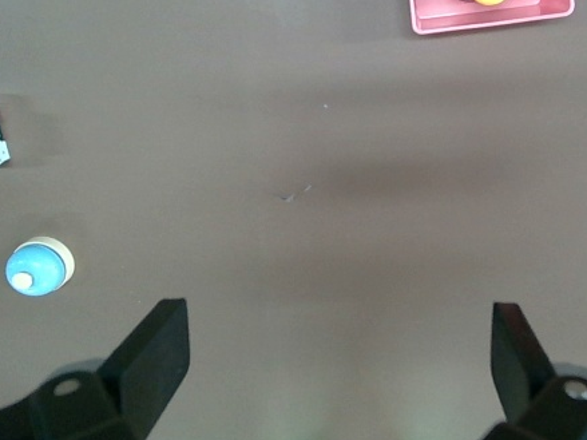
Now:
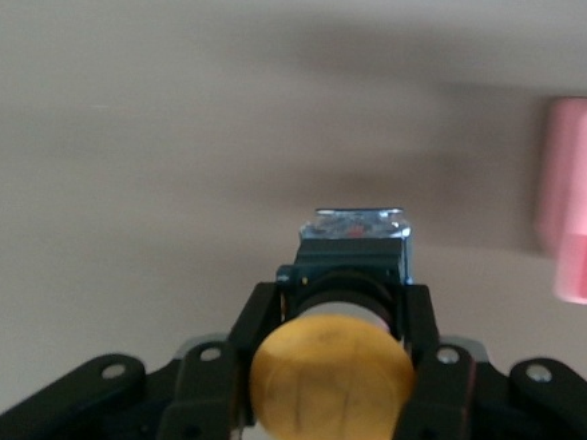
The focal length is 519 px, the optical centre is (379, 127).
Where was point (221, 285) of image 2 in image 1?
[213, 98]
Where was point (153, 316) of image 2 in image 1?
[173, 129]
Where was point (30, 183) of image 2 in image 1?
[81, 50]
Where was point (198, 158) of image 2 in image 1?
[183, 12]
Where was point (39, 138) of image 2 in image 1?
[83, 17]
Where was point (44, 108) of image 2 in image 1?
out of view
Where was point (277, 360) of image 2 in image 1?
moved
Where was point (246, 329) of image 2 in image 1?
on the gripper
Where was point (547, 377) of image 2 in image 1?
on the gripper
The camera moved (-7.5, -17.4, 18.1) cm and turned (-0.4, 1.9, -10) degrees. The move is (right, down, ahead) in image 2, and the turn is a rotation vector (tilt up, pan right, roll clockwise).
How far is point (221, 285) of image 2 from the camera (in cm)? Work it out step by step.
In image 1: (213, 98)
Lens distortion: small
With the camera's turn undone = (213, 98) rotated by (0.4, -1.9, 10) degrees = (202, 64)
Disparity in y = 64 − 285 = -221 px
Pixels from centre = 64 − 127 = -63 px
Depth = (focal length × move down − pixels from centre × move ahead) / disparity = (519 × (-17.4) − (-63) × 18.1) / (-221) = (-9030.6 − (-1140.3)) / (-221) = -7890.3 / (-221) = 35.7 cm
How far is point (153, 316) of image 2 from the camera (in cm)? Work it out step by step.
In image 1: (173, 129)
Lens distortion: small
With the camera's turn undone = (173, 129) rotated by (0.4, -1.9, 10) degrees = (156, 88)
Disparity in y = 88 − 316 = -228 px
Pixels from centre = 88 − 127 = -39 px
Depth = (focal length × move down − pixels from centre × move ahead) / disparity = (519 × (-17.4) − (-39) × 18.1) / (-228) = (-9030.6 − (-705.9)) / (-228) = -8324.7 / (-228) = 36.5 cm
